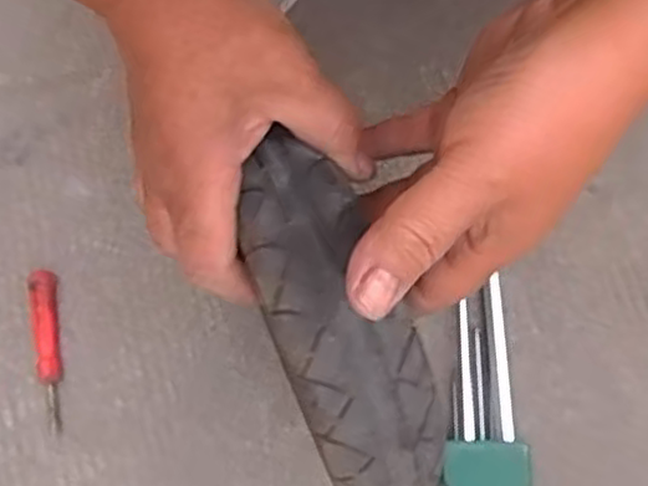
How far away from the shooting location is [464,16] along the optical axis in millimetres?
554

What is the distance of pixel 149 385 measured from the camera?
0.47m

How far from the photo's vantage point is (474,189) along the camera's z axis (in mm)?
239

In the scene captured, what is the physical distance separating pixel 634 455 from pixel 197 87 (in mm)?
343

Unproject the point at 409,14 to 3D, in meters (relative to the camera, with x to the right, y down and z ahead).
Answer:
(0.061, -0.163, 0.558)

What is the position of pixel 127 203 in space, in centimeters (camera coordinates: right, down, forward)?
(-12.1, -2.5, 49.0)

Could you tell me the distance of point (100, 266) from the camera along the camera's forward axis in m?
0.48

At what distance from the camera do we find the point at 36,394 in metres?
0.47

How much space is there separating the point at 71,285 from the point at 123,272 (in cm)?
3.1

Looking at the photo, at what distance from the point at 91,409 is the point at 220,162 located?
23.5 centimetres

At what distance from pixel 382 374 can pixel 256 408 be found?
19.3cm

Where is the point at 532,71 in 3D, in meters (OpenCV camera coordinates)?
(0.064, -0.053, 0.241)

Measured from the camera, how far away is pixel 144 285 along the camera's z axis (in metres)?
0.48

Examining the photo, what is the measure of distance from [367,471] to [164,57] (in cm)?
17.1

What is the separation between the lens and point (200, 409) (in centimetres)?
46.4

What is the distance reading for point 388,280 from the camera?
24.0cm

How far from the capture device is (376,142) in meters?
0.34
